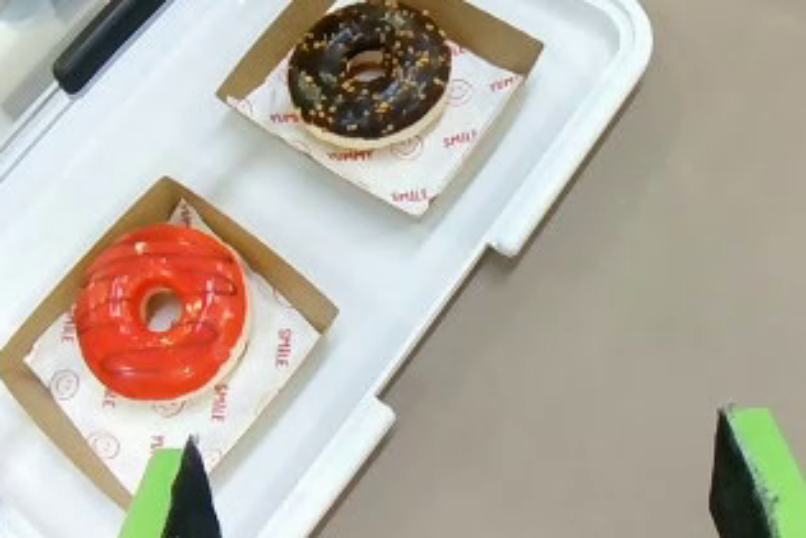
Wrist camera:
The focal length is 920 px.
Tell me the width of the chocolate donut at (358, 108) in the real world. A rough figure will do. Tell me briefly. Maybe 9 cm.
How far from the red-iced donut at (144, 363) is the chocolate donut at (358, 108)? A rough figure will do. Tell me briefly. I'd say 18 cm.
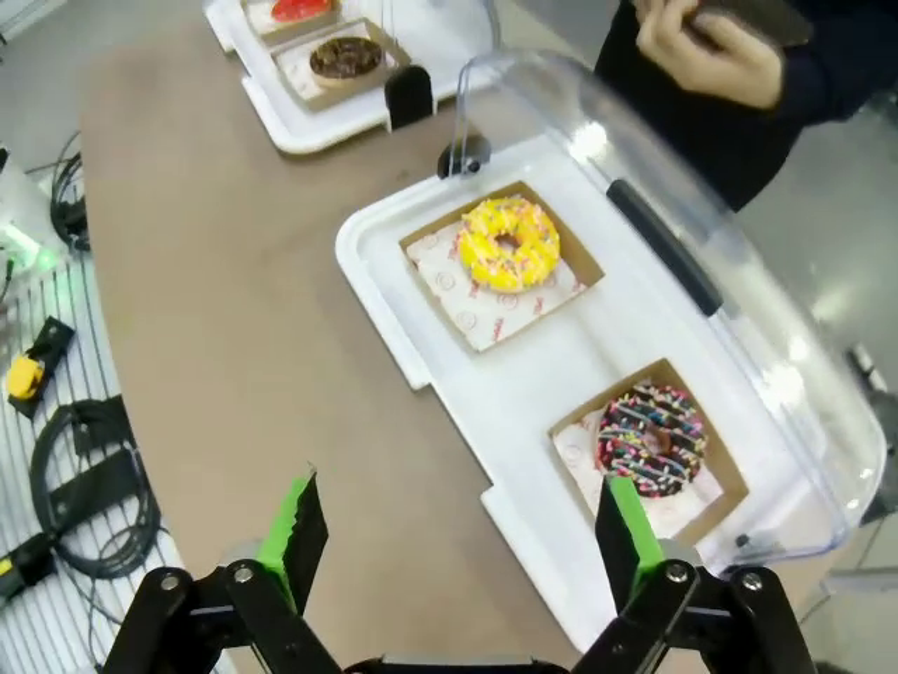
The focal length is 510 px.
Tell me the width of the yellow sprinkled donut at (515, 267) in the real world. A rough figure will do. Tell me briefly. Maybe 9 cm.
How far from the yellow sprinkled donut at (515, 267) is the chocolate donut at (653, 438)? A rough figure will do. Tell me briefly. I'd say 19 cm.
